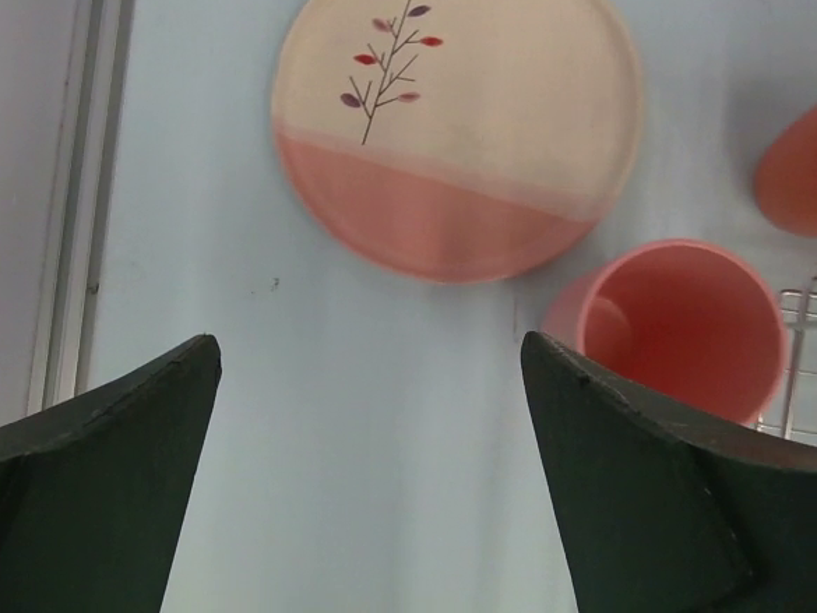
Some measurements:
Suppose the left side of the image were blacked out. Would the pink cup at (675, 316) be hidden?
Answer:
no
If this photo were mirrored left to right, would the pink cup end up on the right half?
Answer:
no
